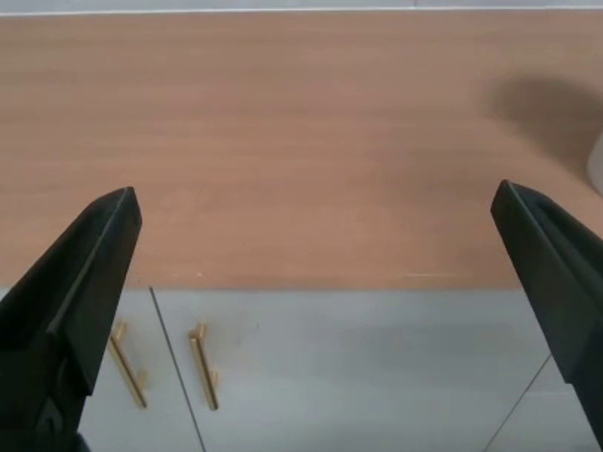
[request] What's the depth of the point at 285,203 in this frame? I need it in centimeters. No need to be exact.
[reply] about 46 centimeters
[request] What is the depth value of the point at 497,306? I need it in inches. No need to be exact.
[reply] about 17 inches
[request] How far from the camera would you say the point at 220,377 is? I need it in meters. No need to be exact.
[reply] about 0.54 meters
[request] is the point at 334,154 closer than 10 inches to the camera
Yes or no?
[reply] no
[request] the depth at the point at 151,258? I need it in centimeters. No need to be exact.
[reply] about 41 centimeters
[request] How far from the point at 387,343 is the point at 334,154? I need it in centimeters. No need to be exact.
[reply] about 21 centimeters
